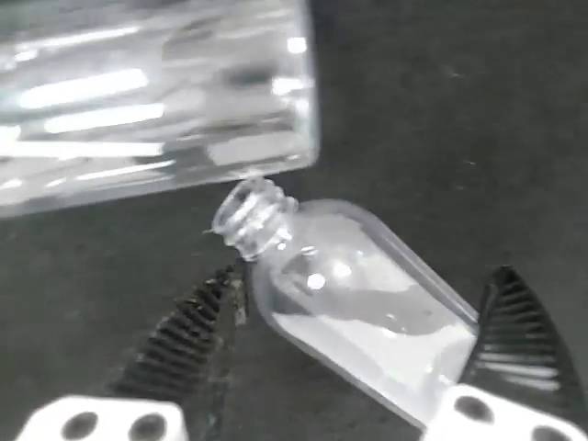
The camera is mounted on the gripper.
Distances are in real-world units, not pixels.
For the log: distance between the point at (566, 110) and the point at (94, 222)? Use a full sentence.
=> Between the point at (566, 110) and the point at (94, 222), the distance is 0.147 m.
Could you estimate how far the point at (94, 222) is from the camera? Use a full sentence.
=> Relative to the camera, the point at (94, 222) sits at a depth of 0.122 m.
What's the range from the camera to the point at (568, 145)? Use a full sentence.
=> Looking through the camera, the point at (568, 145) is about 0.135 m away.
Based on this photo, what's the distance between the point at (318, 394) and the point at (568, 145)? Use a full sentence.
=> As the crow flies, the point at (318, 394) to the point at (568, 145) is 0.126 m.
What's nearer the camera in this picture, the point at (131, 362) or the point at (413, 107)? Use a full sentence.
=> Looking at the point at (131, 362) and the point at (413, 107), the camera sits closer to the point at (131, 362).
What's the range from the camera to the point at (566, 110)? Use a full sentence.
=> In camera coordinates, the point at (566, 110) has a depth of 0.130 m.
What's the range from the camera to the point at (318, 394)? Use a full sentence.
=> The distance between the camera and the point at (318, 394) comes out to 0.167 m.
